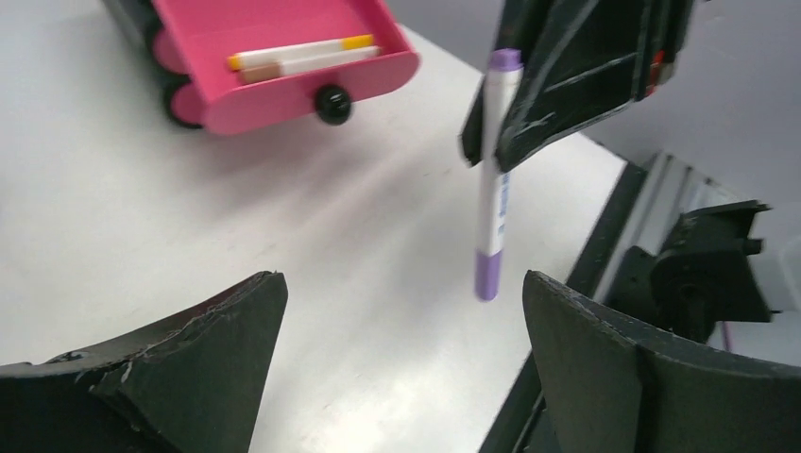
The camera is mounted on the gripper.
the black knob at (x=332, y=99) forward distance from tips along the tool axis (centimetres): 18.1
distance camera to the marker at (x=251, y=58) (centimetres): 30.6
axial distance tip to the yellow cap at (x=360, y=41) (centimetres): 26.7
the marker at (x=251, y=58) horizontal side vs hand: left
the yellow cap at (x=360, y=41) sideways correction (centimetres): 3.9 to the left
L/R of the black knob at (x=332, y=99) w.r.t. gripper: left
